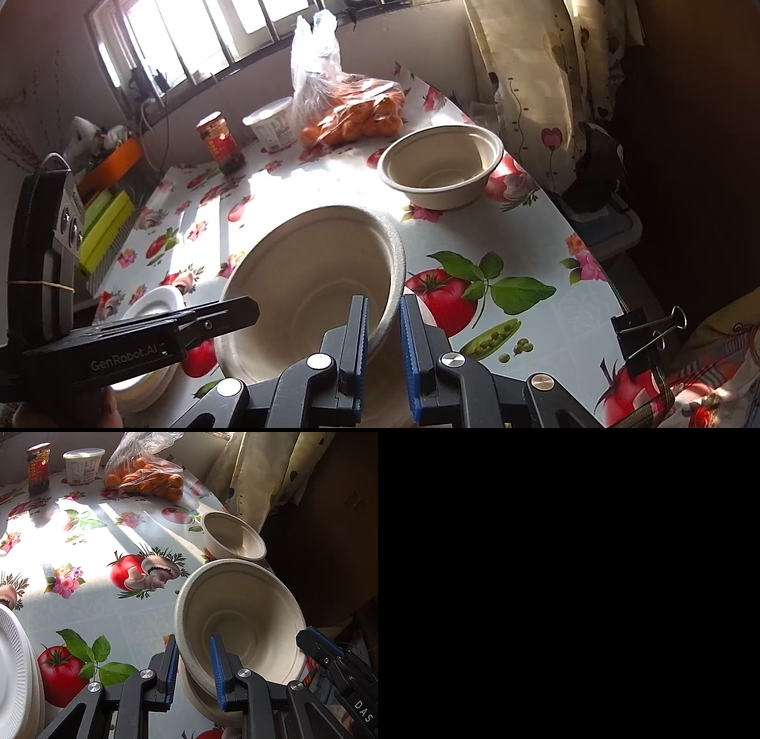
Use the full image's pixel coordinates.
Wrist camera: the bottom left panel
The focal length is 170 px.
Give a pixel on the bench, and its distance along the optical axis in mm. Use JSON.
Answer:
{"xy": [86, 581], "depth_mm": 201}

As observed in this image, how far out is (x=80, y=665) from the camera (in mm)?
142

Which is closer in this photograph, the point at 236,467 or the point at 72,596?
the point at 72,596

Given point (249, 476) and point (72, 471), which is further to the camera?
point (249, 476)

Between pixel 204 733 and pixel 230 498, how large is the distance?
0.599 metres

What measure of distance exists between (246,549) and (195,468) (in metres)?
0.526

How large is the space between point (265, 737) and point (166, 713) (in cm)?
14.3

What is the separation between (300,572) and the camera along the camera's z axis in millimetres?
818

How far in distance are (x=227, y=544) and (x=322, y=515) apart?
0.746m

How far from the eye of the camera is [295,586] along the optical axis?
0.853 meters

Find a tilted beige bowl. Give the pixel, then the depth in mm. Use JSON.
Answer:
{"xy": [239, 615], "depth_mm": 181}

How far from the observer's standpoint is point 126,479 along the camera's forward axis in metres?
0.340

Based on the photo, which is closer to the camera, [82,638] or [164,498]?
[82,638]

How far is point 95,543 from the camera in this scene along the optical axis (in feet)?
0.798

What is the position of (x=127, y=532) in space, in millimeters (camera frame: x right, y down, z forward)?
(-106, -93, 280)

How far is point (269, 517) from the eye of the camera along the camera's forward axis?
35.88 inches

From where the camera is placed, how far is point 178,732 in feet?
0.436

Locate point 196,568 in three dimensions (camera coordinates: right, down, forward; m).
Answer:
(0.012, -0.028, 0.281)

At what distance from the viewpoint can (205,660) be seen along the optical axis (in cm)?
15.0
